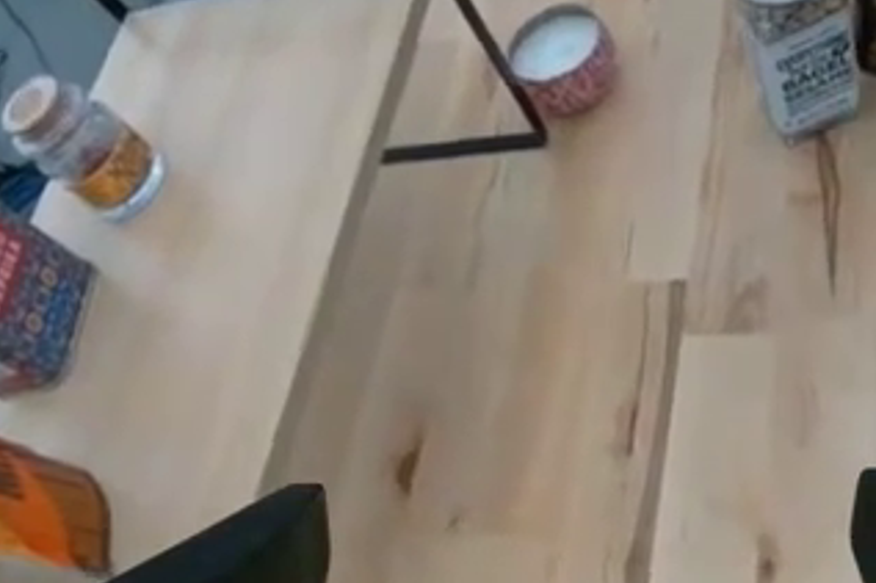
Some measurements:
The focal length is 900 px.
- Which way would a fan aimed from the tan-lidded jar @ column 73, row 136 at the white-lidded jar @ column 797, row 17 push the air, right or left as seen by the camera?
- Right
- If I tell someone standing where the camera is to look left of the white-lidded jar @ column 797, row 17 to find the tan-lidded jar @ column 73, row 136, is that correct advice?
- Yes
